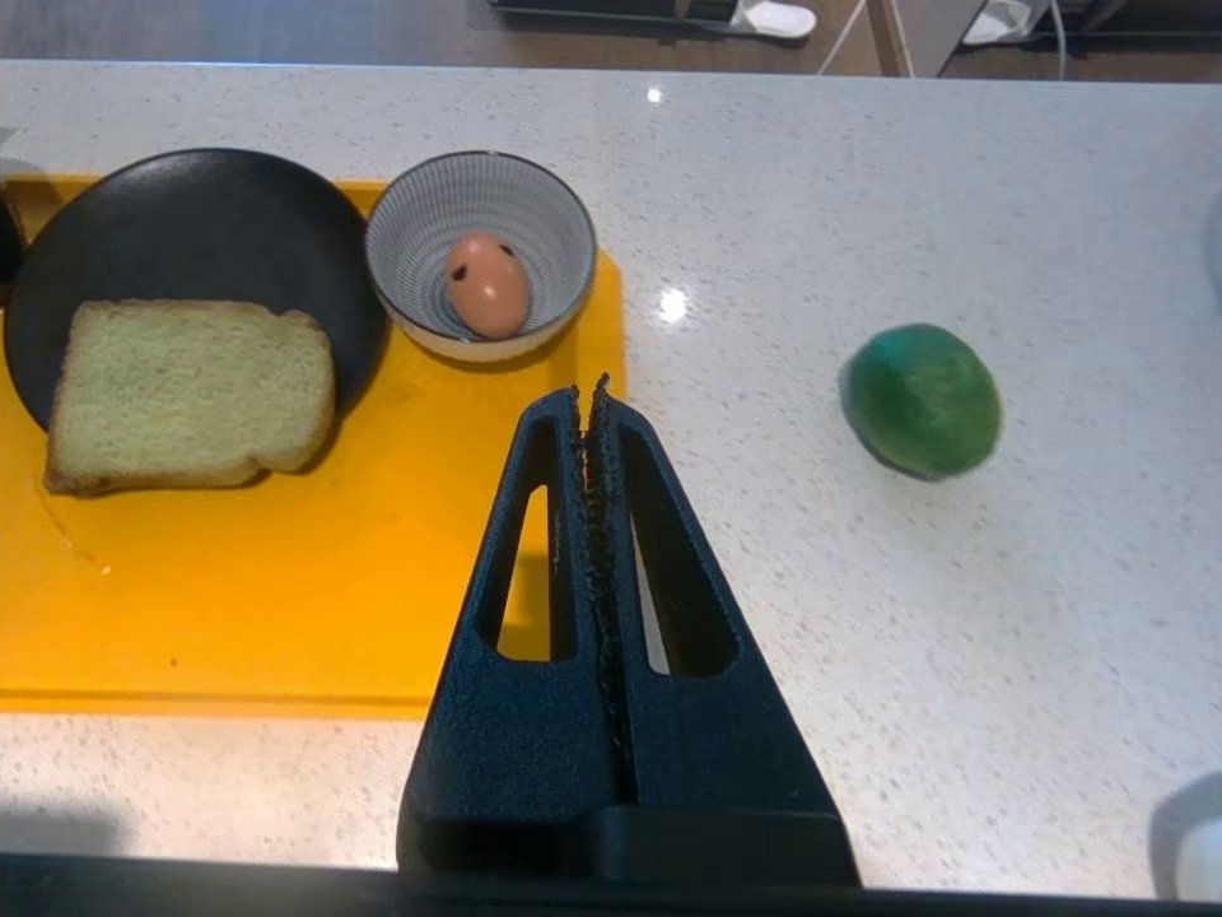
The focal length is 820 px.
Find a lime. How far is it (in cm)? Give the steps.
Position in the image: (919, 386)
Edge pixels: (865, 344), (982, 461)
Size in the image = √((982 − 865)² + (461 − 344)²) = 165 px
Physical size ≈ 8.0 cm
Distance = focal length × physical size / size in the image = 820 × 8.0 / 165 = 39.8 cm
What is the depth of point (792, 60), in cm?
176.7
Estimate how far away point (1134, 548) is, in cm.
43.3
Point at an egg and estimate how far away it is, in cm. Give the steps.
Position in the image: (489, 288)
Edge pixels: (487, 233), (487, 338)
Size in the image = 338 − 233 = 105 px
Physical size ≈ 5.4 cm
Distance = focal length × physical size / size in the image = 820 × 5.4 / 105 = 42.2 cm
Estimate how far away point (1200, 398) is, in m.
0.47
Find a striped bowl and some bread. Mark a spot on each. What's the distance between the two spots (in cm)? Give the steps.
Striped bowl: pixel (472, 192), depth ≈ 44.3 cm
Bread: pixel (195, 390), depth ≈ 40.7 cm
Gap across the image ≈ 17.5 cm
Depth gap = 44.3 − 40.7 = 3.6 cm
Straight-line distance = √(gap across the image² + depth gap²) = √(17.5² + 3.6²) = 17.9 cm
